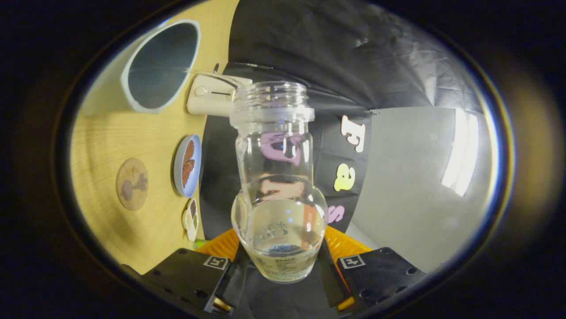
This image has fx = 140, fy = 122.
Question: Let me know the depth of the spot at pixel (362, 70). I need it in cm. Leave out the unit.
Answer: 59.3

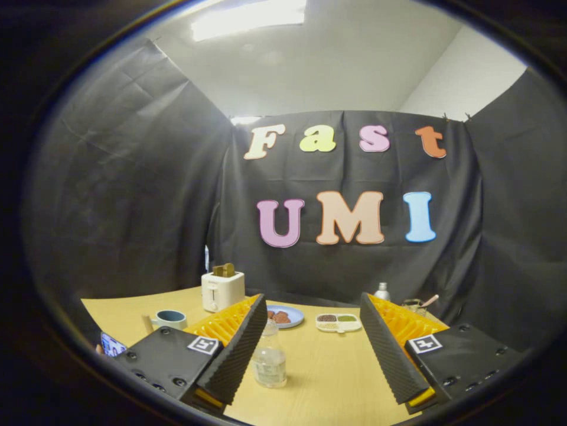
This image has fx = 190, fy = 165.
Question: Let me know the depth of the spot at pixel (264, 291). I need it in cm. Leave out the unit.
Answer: 104.7

